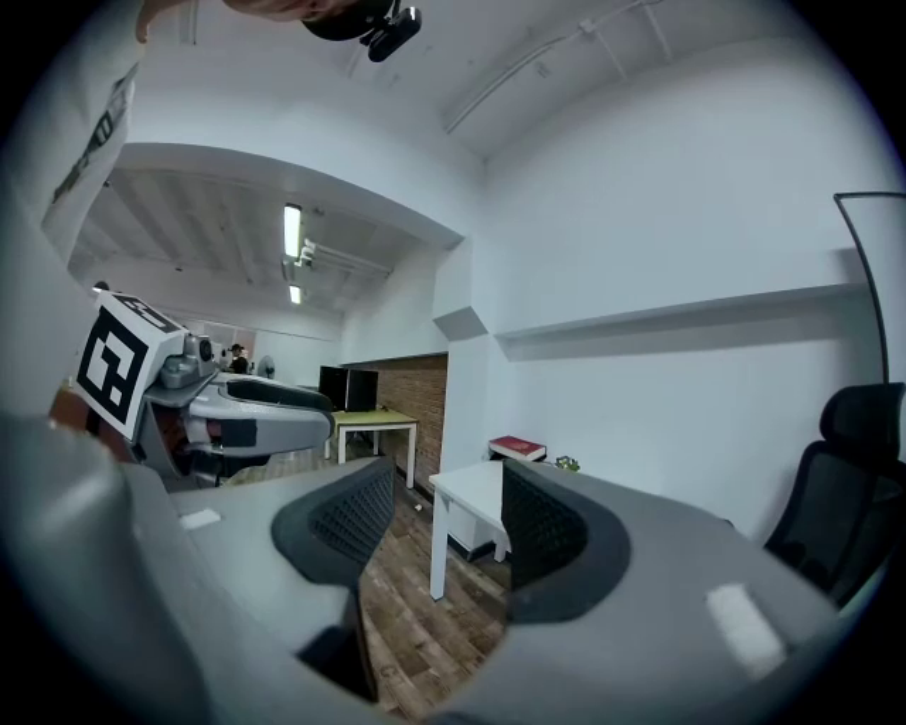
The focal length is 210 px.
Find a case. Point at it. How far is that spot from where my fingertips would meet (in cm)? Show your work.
Where the fingertips would meet: at (438, 457), depth: about 10.7 cm
Case: at (517, 449), depth: about 99.4 cm
Forward = object depth - fingertip depth = 99.4 - 10.7 = 88.7 cm
Right of the fingertips: about 33.8 cm
Down from the fingertips: about 40.9 cm
Straight-line distance = sqrt(forward^2 + right^2 + down^2) = sqrt(88.7^2 + 33.8^2 + 40.9^2) = 103.4 cm
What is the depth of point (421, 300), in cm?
212.2
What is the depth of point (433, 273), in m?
1.997
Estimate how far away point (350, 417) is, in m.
1.930
